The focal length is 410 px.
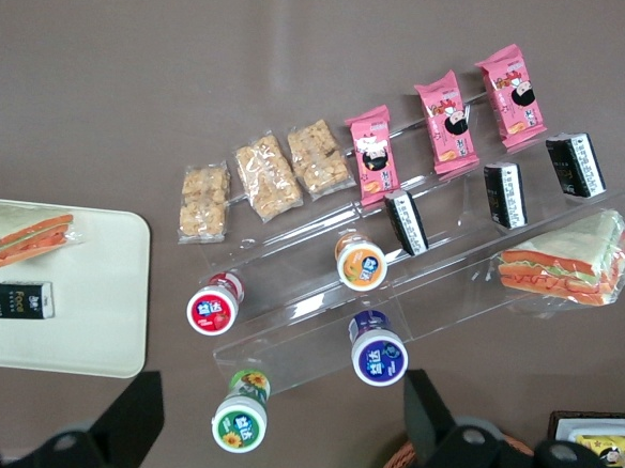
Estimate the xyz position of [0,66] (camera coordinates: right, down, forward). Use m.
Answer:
(-0.451, -0.242, 0.590)

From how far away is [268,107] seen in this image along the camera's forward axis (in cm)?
59.7

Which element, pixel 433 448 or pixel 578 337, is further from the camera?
pixel 578 337

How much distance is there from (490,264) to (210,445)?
0.539 meters

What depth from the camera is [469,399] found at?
66.7 cm

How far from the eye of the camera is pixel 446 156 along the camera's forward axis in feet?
1.790

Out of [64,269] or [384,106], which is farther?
[64,269]

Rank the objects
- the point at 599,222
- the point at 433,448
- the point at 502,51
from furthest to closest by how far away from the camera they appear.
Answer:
the point at 502,51, the point at 599,222, the point at 433,448

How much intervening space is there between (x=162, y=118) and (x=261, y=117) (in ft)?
0.478

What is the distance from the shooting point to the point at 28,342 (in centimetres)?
65.1

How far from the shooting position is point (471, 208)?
616 mm

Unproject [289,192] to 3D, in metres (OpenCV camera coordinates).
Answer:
(-0.031, -0.056, 0.562)

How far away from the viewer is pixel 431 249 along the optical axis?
0.625m

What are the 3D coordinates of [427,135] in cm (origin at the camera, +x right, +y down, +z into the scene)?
(16.7, -14.4, 59.8)

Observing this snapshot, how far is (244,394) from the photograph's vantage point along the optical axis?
17.35 inches

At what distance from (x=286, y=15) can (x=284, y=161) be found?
0.686 ft

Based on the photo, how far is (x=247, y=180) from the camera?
1.922 ft

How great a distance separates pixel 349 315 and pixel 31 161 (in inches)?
20.49

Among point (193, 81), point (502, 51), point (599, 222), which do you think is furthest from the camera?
point (193, 81)

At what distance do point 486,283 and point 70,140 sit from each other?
66.4cm

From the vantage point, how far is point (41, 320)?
64.4 cm

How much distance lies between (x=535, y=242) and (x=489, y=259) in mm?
186

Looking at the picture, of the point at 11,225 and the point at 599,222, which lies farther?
the point at 11,225
